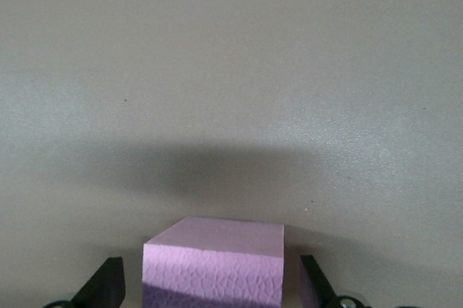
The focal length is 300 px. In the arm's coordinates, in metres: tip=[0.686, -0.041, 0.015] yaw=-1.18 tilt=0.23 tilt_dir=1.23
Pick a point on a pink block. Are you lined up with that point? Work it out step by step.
Pink block: pixel (213, 270)
Going straight down, the gripper lands at: (212, 260)
Error right in the picture ≈ 0.010 m
Error up in the picture ≈ 0.009 m (measured in the arm's xy plane; from this camera angle, the point appears below the landing spot)
Picture right, in the arm's axes = (cos(yaw), sin(yaw)) = (cos(-1.18), sin(-1.18)) = (0.381, -0.925)
Picture up, in the arm's axes = (-sin(yaw), cos(yaw)) = (0.925, 0.381)
Move = error right × picture right + error up × picture up = 0.010 × (0.381, -0.925) + 0.009 × (0.925, 0.381) = (0.012, -0.006) m
New position = tip + move = (0.686, -0.041) + (0.012, -0.006) = (0.698, -0.047) m
Length of the move = √(0.012² + (-0.006)²) = 0.013 m
Lined up (within 0.02 m)? 0.013 < 0.02, so yes
